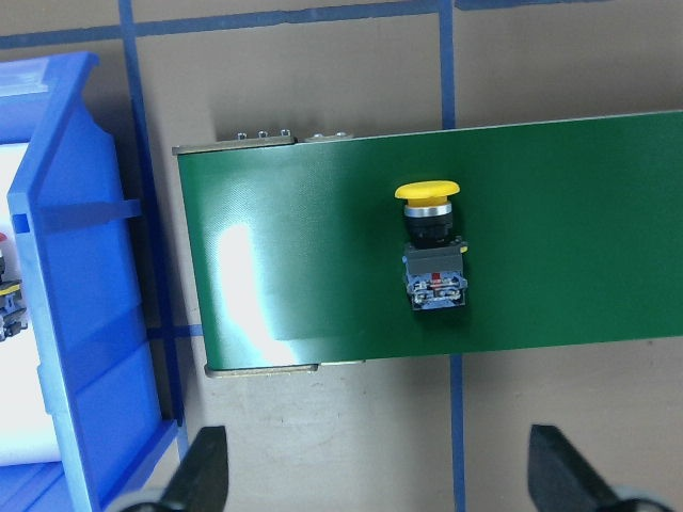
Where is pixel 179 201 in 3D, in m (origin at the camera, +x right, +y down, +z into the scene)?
(-0.132, -0.046, 0.396)

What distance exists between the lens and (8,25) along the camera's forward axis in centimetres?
37.6

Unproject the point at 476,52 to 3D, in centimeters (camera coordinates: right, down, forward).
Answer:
(9.9, -15.4, 37.1)

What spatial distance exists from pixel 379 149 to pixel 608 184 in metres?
0.151

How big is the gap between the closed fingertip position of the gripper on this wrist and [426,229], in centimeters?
17.7

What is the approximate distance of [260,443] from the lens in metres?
0.434

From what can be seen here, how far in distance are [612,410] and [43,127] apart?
0.472 metres

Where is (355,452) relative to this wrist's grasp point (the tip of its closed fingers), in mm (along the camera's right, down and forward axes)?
(-2, 113, 273)

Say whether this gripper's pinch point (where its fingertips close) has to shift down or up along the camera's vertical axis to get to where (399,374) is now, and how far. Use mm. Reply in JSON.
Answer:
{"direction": "down", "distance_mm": 42}

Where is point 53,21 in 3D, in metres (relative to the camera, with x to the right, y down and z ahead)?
(-0.221, -0.180, 0.375)

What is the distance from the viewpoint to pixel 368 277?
33.7cm

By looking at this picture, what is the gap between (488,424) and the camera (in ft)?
1.395

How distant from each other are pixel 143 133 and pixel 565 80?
0.326 meters

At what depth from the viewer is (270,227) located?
33.2cm

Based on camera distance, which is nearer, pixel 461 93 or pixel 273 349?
pixel 273 349

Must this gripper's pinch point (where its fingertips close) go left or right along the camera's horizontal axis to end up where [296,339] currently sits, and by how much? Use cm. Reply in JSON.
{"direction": "left", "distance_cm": 4.6}

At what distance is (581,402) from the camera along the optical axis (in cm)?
42.0

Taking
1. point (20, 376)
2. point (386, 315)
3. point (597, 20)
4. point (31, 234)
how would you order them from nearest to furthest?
point (31, 234) → point (386, 315) → point (597, 20) → point (20, 376)

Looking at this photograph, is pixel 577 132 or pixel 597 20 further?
pixel 597 20

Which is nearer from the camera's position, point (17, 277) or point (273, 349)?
point (273, 349)

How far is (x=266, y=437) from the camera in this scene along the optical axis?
0.433 metres

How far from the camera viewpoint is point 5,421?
401 millimetres

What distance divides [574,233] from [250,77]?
0.260m

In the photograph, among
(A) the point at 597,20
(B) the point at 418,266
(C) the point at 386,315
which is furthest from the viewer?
(A) the point at 597,20

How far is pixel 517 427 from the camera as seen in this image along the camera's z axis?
16.73 inches

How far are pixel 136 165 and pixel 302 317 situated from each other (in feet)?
0.606

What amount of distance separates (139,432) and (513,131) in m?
0.349
